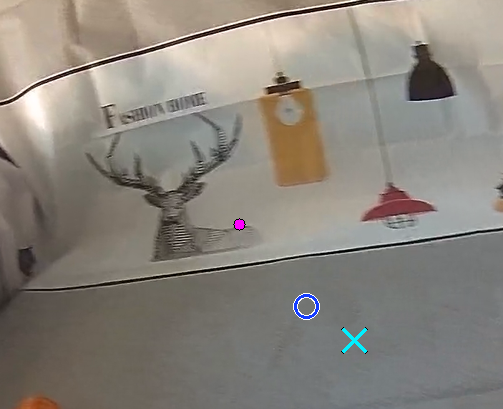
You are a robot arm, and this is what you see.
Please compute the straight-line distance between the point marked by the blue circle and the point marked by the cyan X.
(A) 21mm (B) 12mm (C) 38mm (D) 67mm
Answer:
(D)
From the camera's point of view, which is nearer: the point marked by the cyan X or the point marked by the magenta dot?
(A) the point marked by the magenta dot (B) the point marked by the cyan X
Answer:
(B)
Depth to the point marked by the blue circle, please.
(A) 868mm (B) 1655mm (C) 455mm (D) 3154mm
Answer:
(C)
